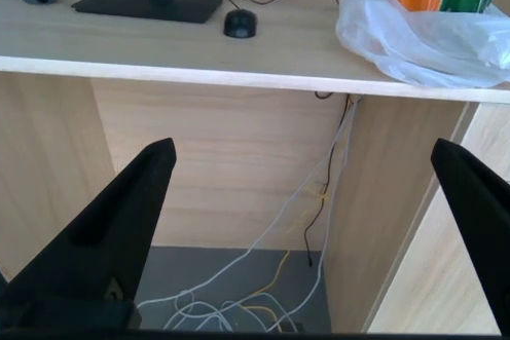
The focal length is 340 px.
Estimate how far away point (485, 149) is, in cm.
48.5
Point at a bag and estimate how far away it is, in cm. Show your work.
Position in the image: (453, 49)
Edges: (441, 86), (462, 13)
Size in the image = √((462 - 441)² + (86 - 13)²) = 76 px
Actual size ≈ 8.2 cm
Distance = focal length · actual size / size in the image = 340 · 8.2 / 76 = 36.7 cm
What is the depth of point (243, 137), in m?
1.01
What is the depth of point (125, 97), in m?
0.93
